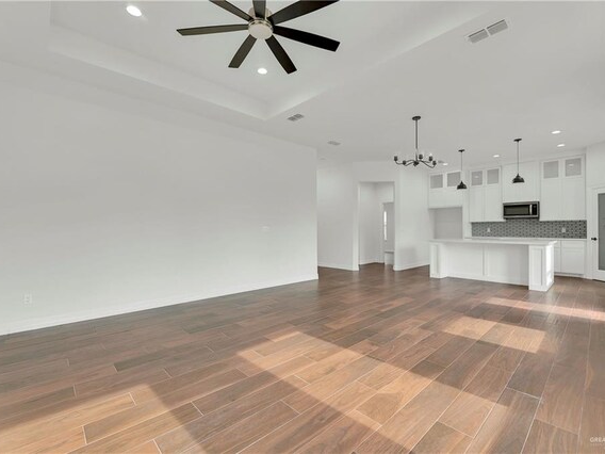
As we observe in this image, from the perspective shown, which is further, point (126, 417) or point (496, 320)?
point (496, 320)

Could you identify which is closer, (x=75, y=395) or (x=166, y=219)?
(x=75, y=395)

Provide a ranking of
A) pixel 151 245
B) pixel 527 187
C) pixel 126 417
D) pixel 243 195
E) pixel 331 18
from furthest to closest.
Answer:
pixel 527 187 > pixel 243 195 > pixel 151 245 > pixel 331 18 > pixel 126 417

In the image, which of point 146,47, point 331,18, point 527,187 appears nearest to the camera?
point 331,18

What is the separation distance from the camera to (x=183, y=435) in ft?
5.72

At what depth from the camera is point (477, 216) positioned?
8.19 meters

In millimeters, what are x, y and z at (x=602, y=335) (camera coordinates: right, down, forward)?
(3316, 1193, 3091)

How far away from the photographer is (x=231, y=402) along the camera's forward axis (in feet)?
6.78

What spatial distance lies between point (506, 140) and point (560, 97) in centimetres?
209

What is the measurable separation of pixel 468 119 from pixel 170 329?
5.64 metres

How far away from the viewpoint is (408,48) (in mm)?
3016

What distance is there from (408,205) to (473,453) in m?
7.38

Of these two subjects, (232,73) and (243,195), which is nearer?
(232,73)

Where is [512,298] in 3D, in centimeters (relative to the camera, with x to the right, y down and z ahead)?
(345, 118, 463)

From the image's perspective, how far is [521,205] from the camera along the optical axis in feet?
24.2

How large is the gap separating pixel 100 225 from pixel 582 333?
6.13 meters

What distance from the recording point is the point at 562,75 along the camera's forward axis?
344 cm

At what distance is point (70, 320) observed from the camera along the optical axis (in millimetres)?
3816

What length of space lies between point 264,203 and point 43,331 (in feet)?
12.4

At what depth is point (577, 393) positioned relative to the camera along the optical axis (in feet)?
6.74

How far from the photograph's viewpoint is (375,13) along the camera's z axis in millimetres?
2824

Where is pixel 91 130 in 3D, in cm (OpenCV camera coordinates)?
(-288, -132, 401)

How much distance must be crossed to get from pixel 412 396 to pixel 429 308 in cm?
241
